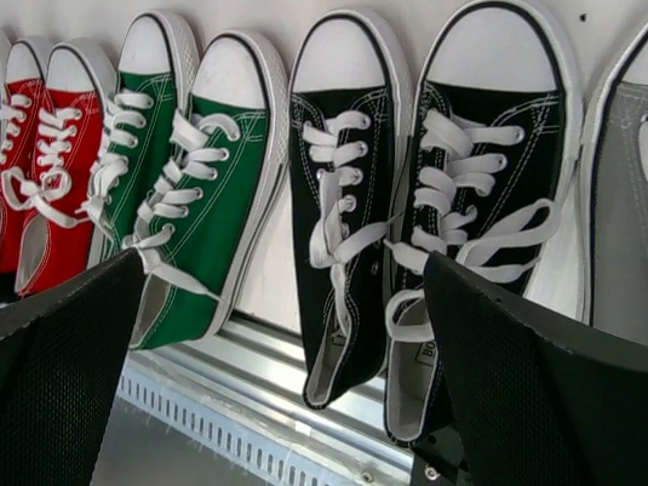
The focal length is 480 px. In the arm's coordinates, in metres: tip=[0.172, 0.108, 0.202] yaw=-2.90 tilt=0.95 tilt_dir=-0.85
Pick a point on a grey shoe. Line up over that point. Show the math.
Grey shoe: at (629, 178)
Where the gripper would land: (412, 217)
Offset right in the picture ~ 0.096 m
Offset up in the picture ~ 0.023 m
Picture right, in the arm's axes = (cos(yaw), sin(yaw)) = (cos(-2.90), sin(-2.90)) = (-0.971, -0.239)
Picture up, in the arm's axes = (-sin(yaw), cos(yaw)) = (0.239, -0.971)
Move = offset right * picture right + offset up * picture up = 0.096 * (-0.971, -0.239) + 0.023 * (0.239, -0.971) = (-0.088, -0.045) m
Goal = tip + move = (0.172, 0.108) + (-0.088, -0.045) = (0.084, 0.063) m
Distance to move = sqrt((-0.088)**2 + (-0.045)**2) = 0.099 m
Already lined up (within 0.02 m)? 0.099 >= 0.02, so no
